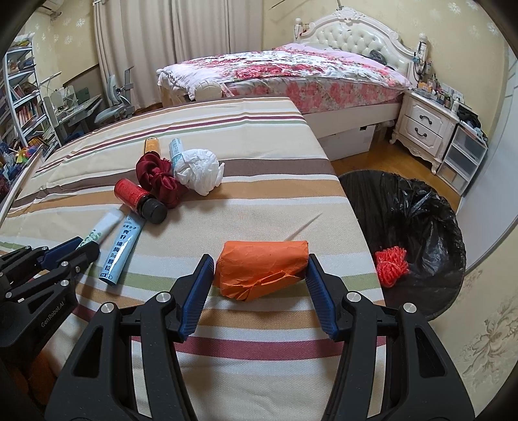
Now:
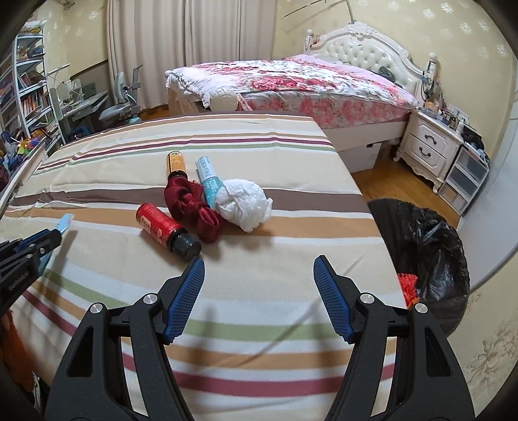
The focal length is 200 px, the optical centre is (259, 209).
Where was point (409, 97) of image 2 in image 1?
[401, 79]
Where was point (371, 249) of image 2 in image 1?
[331, 208]
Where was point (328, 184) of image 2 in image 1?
[292, 151]
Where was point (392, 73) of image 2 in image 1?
[383, 56]
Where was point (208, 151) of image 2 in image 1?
[183, 134]
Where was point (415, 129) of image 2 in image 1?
[409, 109]
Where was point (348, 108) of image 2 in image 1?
[336, 91]
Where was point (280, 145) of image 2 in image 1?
[250, 123]
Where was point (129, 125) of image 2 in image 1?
[118, 122]
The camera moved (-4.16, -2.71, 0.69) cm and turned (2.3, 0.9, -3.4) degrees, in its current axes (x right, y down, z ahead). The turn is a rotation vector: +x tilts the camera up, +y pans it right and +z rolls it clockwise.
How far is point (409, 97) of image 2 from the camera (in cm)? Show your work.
Same point in image 1: (401, 79)
Lens distortion: too large to triangulate
Estimated depth ≈ 106.0 cm
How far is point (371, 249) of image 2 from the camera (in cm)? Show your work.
Same point in image 1: (331, 208)
Lens distortion: too large to triangulate
Estimated depth ≈ 15.8 cm
